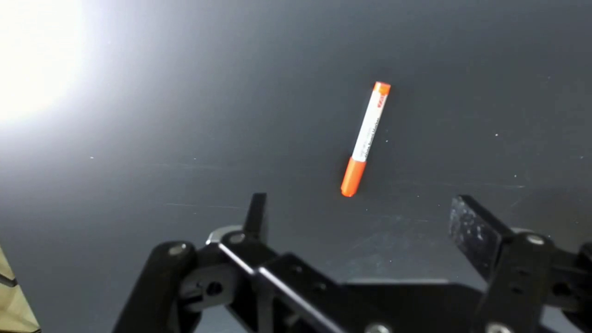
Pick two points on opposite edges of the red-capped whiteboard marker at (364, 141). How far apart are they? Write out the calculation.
Physical span ≈ 14.5 cm
Edges: (346, 196), (384, 82)
Span in pixels = √((384 − 346)² + (196 − 82)²) = 120 px
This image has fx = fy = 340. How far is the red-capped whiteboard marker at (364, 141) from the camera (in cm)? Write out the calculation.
Distance from the camera = focal length × physical span ÷ span in pixels = 340 × 14.5 ÷ 120 = 41.1 cm
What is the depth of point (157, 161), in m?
0.44
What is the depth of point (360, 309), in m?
0.07
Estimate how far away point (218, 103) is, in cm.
40.0
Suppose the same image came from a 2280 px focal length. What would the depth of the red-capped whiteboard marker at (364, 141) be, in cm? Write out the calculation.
Distance from the camera = focal length × physical span ÷ span in pixels = 2280 × 14.5 ÷ 120 = 275.5 cm
